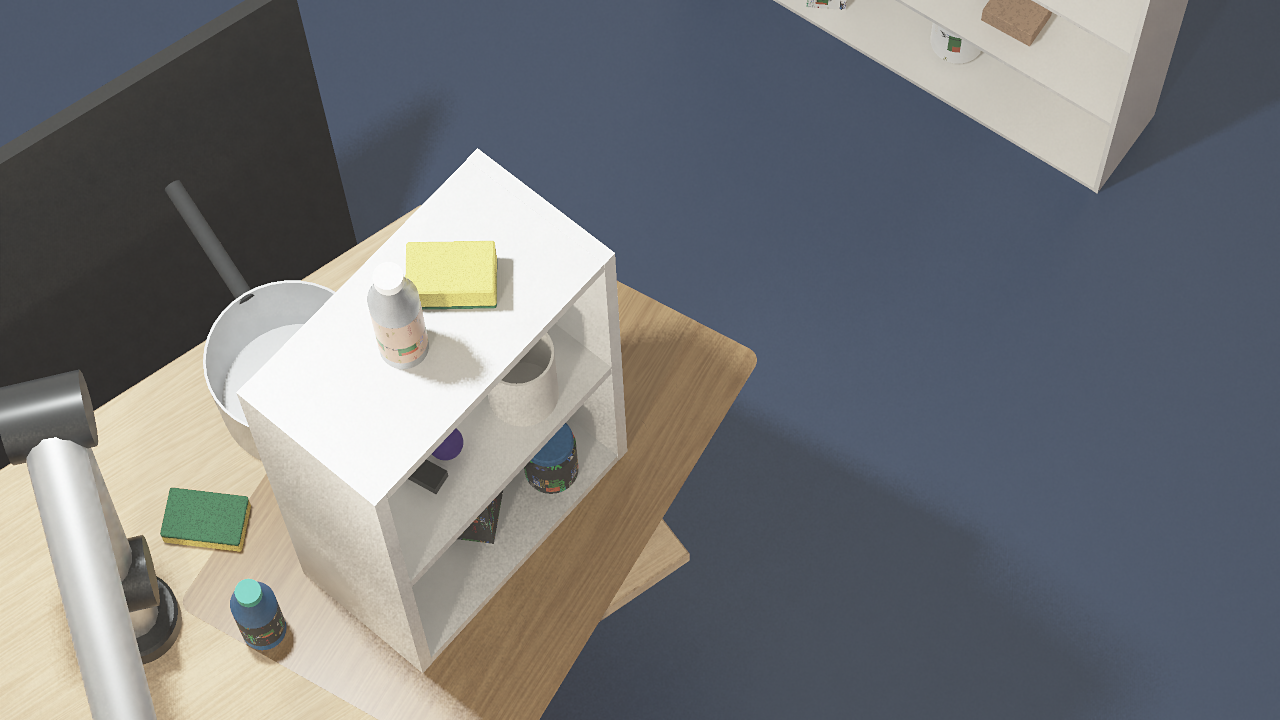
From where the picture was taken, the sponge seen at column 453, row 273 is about 9.5 feet away.
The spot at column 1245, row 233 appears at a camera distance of 14.4 feet.
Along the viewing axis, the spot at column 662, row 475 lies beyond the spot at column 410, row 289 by 2.1 feet.
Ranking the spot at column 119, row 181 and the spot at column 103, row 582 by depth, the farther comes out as the spot at column 119, row 181.
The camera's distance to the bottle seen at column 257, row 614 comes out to 10.7 feet.
